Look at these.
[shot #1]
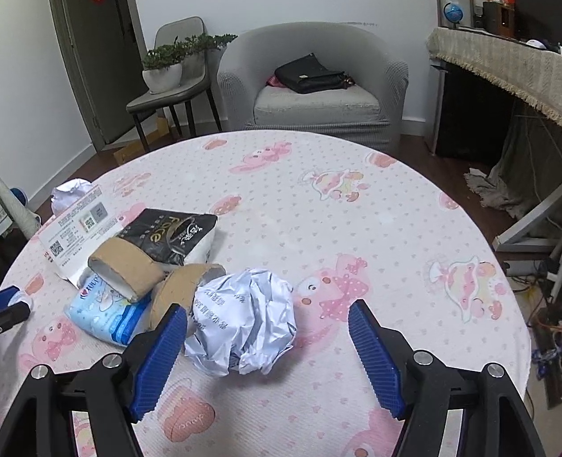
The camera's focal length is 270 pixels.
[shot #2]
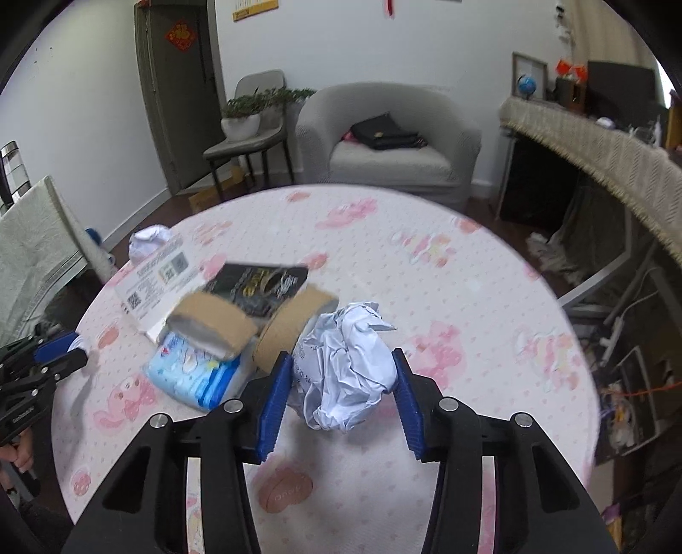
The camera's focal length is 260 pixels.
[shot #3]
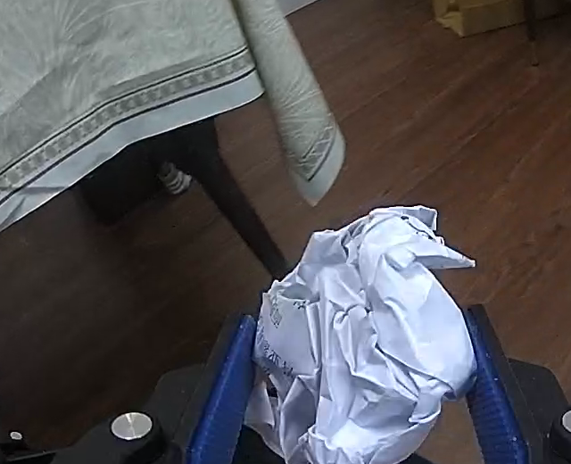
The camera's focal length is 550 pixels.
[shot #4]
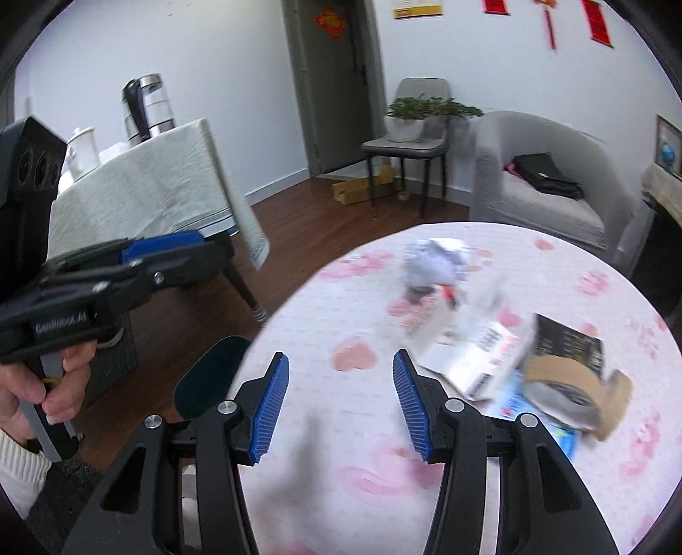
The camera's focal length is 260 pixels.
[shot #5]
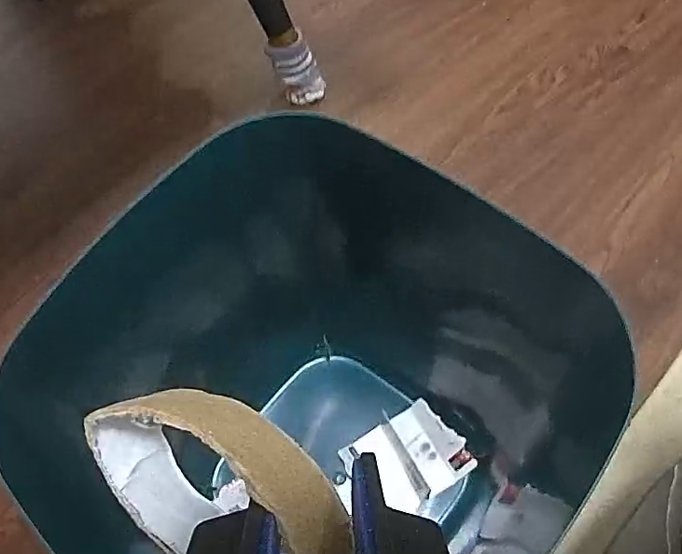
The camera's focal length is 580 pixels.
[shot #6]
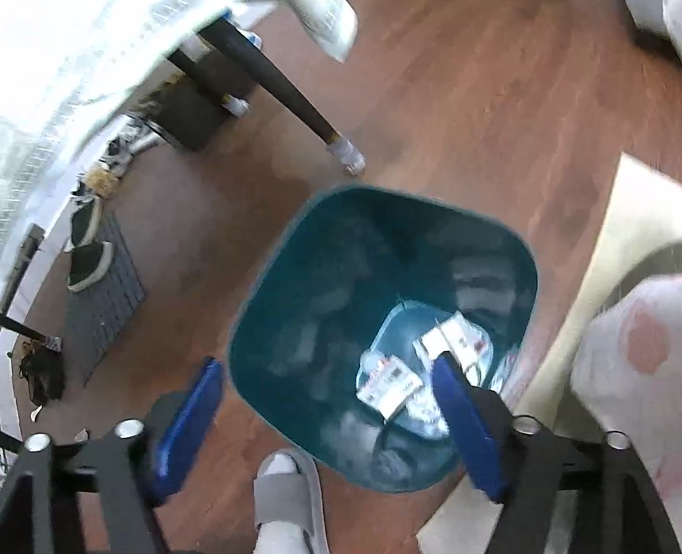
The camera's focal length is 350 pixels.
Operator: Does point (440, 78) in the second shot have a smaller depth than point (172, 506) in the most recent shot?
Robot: no
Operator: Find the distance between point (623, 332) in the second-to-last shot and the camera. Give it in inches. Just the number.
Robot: 8.1
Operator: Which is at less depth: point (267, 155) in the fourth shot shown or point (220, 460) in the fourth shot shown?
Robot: point (220, 460) in the fourth shot shown
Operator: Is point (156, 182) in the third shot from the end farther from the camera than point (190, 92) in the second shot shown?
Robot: no
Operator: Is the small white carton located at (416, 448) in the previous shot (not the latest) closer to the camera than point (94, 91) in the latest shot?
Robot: no
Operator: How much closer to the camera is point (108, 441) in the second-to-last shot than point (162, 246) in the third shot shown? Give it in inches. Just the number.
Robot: 39.1
